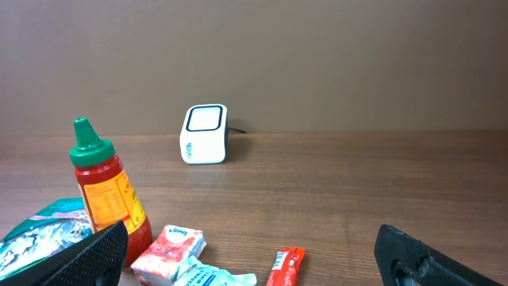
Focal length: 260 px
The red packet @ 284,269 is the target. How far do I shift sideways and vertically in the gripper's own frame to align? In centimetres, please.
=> right 3 cm; down 17 cm
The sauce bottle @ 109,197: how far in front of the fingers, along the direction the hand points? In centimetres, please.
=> about 15 cm
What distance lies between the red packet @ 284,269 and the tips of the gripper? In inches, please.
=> about 8 in
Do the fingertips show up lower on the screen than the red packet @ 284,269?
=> no
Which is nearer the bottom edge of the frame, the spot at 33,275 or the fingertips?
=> the spot at 33,275
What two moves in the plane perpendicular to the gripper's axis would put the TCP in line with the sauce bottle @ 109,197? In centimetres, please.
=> left 15 cm; down 9 cm
